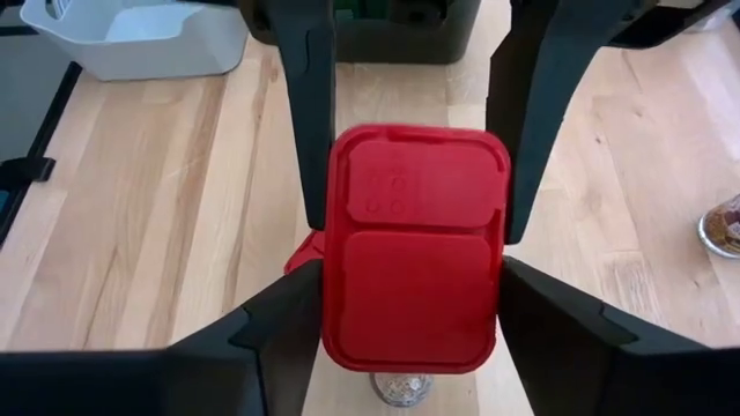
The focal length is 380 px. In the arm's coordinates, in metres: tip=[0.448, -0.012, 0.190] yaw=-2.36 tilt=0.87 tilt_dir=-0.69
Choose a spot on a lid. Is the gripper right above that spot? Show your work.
Lid: pixel (420, 177)
Where the gripper would land: (407, 273)
Offset right in the picture ≈ 0.004 m
Offset up in the picture ≈ 0.016 m
Picture right, in the arm's axes = (cos(yaw), sin(yaw)) = (cos(-2.36), sin(-2.36)) = (-0.710, -0.704)
Picture up, in the arm's axes = (-sin(yaw), cos(yaw)) = (0.704, -0.710)
Move = offset right · picture right + offset up · picture up = 0.004 · (-0.710, -0.704) + 0.016 · (0.704, -0.710) = (0.008, -0.014) m
Target = tip + move = (0.448, -0.012) + (0.008, -0.014) = (0.456, -0.026) m
Length of the move = √(0.008² + (-0.014)²) = 0.016 m
Lined up (within 0.02 m)? 0.016 < 0.02, so yes
